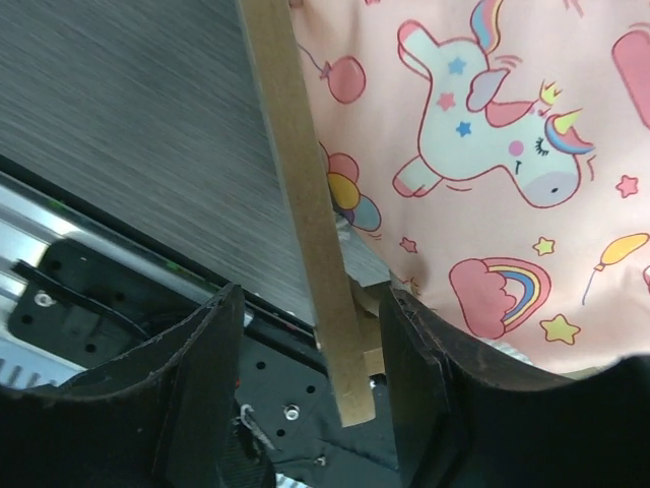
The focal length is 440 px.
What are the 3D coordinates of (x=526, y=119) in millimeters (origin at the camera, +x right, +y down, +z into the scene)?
(58, -36, 125)

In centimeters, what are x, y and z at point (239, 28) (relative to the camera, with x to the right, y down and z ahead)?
(-4.9, -12.2, 24.8)

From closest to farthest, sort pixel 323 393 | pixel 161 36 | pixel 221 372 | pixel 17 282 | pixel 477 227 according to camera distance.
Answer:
pixel 221 372 < pixel 477 227 < pixel 161 36 < pixel 17 282 < pixel 323 393

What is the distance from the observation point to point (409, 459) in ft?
0.34

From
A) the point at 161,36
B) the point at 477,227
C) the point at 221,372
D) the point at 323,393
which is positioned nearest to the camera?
the point at 221,372

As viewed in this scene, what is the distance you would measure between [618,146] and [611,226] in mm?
23

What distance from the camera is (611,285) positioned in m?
0.14

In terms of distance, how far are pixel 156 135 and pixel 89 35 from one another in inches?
2.44

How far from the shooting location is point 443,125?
12.7 cm

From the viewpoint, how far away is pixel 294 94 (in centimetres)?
11.7

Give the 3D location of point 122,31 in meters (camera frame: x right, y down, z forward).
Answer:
(-0.112, -0.117, 0.240)

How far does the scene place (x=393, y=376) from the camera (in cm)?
12.4

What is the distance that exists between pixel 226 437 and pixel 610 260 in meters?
0.12

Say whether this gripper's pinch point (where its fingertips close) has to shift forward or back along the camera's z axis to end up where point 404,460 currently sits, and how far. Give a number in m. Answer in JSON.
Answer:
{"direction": "back", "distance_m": 0.037}

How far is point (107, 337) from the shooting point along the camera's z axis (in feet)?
0.92

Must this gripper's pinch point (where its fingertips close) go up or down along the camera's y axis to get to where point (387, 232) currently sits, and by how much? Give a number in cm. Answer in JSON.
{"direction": "up", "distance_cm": 2.2}

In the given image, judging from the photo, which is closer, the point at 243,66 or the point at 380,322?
the point at 380,322

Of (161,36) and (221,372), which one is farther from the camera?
(161,36)

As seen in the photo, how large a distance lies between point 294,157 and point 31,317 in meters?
0.24

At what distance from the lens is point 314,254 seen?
0.13m

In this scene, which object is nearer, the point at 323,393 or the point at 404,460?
the point at 404,460

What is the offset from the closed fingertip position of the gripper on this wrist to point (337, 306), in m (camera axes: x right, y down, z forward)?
(0.007, 0.001, -0.010)

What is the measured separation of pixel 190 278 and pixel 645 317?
0.24m

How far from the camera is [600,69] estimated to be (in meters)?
0.12

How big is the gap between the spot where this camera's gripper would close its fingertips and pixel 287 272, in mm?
143

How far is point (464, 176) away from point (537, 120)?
25 mm

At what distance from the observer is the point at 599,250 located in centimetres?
13.2
